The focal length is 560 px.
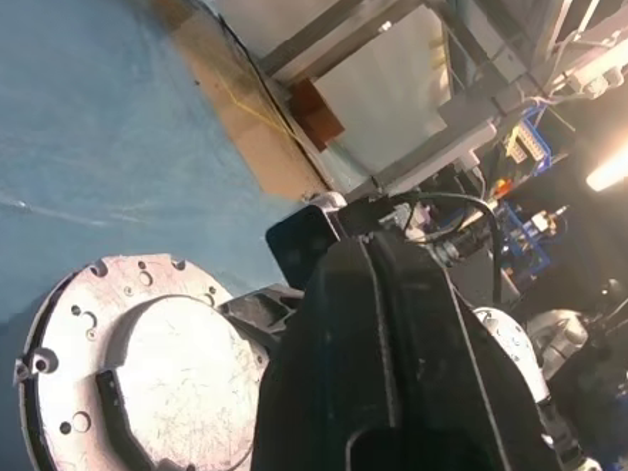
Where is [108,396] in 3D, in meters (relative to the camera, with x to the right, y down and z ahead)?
(-0.057, 0.045, 0.155)

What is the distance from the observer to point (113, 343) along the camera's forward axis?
167 mm

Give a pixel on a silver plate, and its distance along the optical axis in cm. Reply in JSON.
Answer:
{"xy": [155, 377], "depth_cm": 17.1}

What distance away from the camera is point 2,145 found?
24.4 cm

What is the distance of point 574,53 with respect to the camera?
852 millimetres

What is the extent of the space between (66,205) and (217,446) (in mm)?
143

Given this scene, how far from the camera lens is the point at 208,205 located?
16.80 inches

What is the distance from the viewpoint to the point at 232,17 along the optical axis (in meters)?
1.033

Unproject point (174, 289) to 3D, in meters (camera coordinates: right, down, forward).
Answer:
(-0.054, 0.021, 0.214)

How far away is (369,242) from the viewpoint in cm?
9.1

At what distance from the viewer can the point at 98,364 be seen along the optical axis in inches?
6.29

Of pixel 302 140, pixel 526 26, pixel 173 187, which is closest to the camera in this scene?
pixel 173 187

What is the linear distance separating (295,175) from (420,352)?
2.453 ft

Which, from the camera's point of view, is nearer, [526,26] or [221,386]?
[221,386]

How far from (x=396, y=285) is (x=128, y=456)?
11.4cm

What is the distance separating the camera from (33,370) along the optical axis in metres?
0.143

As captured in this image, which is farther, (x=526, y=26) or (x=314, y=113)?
(x=314, y=113)

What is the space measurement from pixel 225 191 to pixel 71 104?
0.563 feet
